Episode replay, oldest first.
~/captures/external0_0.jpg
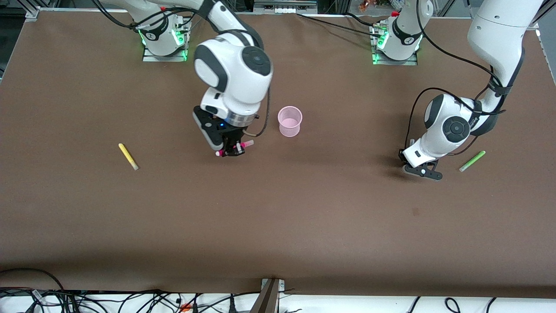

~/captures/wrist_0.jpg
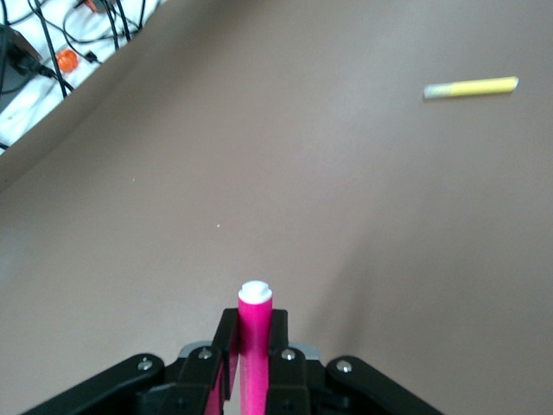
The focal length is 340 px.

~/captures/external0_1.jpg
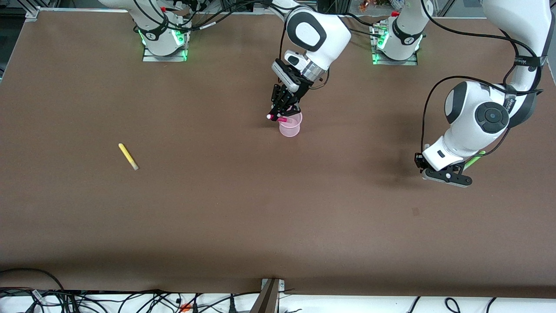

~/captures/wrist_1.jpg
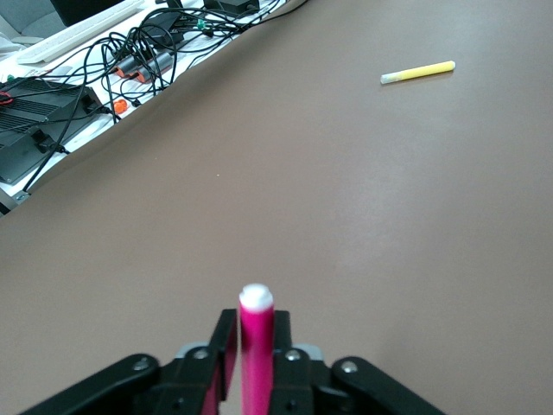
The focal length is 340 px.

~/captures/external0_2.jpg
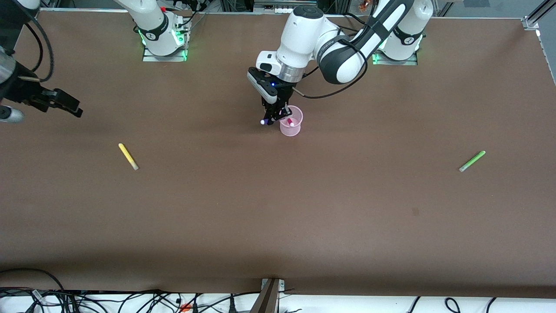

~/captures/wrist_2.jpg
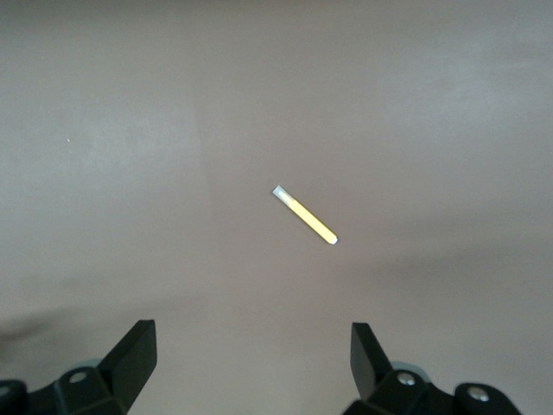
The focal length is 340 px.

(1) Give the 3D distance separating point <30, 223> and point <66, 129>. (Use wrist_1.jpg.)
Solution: Close to 8.0 inches.
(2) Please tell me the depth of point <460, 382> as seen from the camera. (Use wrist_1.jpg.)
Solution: Point <460, 382> sits about 11.3 inches away.
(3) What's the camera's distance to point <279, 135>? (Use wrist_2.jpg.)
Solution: It's about 21.0 inches away.
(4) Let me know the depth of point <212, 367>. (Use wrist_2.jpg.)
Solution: Looks like 23.4 inches.
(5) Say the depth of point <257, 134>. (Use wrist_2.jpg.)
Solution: Approximately 21.1 inches.
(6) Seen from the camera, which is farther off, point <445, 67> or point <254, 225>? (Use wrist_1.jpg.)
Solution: Point <445, 67>, I'd say.
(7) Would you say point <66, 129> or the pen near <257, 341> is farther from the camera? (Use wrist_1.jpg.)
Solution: I'd go with point <66, 129>.
